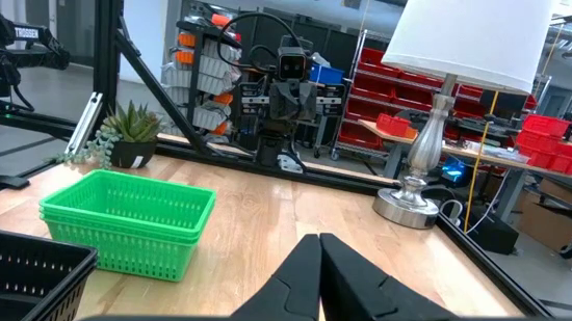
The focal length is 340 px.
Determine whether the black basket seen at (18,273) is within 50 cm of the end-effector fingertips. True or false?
true
